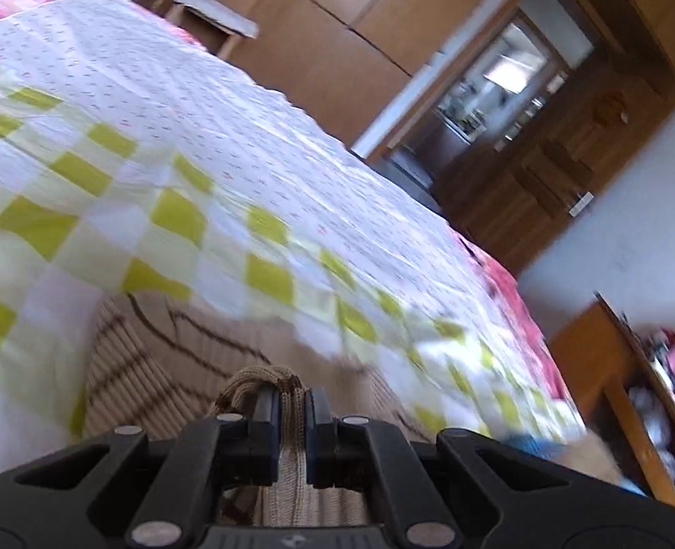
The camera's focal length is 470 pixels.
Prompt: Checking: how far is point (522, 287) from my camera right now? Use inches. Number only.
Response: 100.9

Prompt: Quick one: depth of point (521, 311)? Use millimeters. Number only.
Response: 1314

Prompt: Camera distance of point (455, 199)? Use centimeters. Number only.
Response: 355.9

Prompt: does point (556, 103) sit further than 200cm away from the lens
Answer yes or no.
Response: yes

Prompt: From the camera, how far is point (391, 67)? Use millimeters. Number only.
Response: 2135

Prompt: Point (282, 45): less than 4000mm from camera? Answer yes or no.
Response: yes

